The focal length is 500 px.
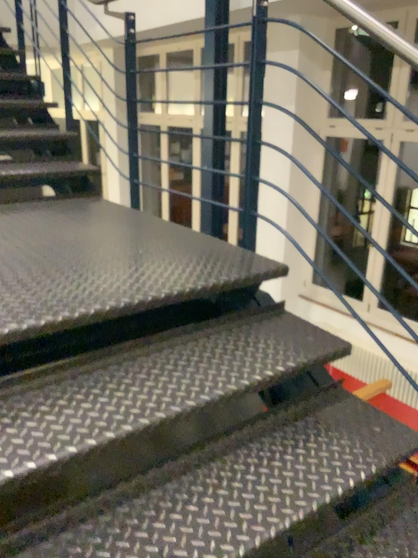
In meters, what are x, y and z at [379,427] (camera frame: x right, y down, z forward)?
(0.50, 0.43, 1.45)

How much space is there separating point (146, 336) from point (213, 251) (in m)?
0.43

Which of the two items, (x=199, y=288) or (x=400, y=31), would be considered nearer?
(x=199, y=288)

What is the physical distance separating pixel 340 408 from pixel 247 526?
58cm

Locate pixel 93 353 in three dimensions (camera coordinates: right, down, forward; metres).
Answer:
(-0.36, 0.23, 1.53)

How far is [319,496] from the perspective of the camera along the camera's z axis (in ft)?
3.90

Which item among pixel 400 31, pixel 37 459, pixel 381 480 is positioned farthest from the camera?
pixel 400 31

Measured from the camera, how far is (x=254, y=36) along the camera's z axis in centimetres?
180

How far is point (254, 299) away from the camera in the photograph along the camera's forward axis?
1803mm

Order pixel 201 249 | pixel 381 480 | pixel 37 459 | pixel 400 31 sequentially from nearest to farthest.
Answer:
1. pixel 37 459
2. pixel 381 480
3. pixel 201 249
4. pixel 400 31

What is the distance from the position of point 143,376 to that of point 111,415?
20 centimetres

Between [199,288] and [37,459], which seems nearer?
[37,459]

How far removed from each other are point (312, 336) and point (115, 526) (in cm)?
83

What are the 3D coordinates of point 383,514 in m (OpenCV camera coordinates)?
(0.47, 0.64, 1.35)

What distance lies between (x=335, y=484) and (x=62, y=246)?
128 centimetres

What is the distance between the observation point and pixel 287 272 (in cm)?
183

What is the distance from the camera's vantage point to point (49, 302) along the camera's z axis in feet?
4.54

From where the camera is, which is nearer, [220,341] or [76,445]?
[76,445]

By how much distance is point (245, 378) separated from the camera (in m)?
1.38

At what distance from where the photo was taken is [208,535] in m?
1.06

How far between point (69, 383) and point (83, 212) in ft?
4.56

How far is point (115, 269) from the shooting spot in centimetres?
165

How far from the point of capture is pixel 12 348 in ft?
4.92
